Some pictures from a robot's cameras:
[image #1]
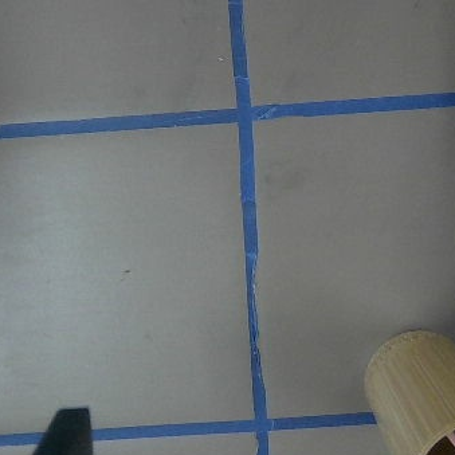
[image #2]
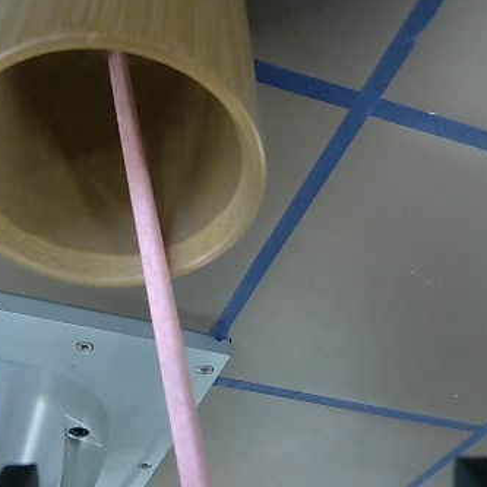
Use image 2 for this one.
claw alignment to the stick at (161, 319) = Left: 0.02 metres, up: 0.04 metres.
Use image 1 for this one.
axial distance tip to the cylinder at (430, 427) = 0.19 metres.
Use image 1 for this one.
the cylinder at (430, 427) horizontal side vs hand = Right.
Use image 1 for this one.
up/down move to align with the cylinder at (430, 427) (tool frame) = Down: 0.09 metres.
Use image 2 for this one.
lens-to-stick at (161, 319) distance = 0.17 metres.
